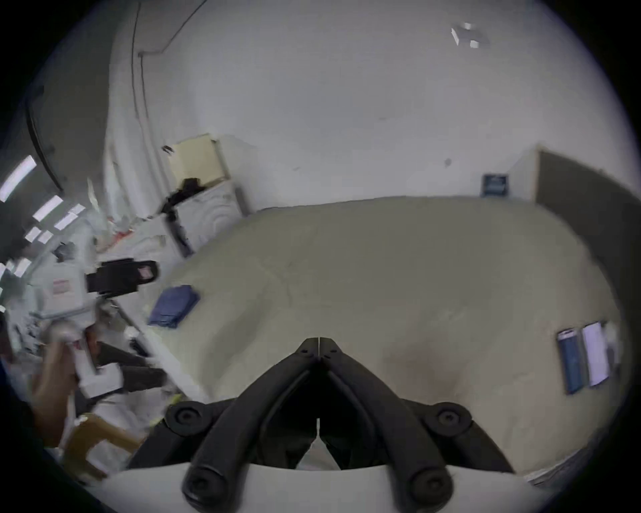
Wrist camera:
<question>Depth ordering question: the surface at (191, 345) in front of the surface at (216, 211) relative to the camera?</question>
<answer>yes</answer>
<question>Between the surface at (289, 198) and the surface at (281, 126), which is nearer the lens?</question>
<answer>the surface at (281, 126)</answer>
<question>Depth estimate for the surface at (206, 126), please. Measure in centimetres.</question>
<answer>130 cm</answer>
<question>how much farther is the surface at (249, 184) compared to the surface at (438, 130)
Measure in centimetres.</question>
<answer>76 cm</answer>
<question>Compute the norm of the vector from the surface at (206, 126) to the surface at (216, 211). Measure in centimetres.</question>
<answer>91 cm</answer>
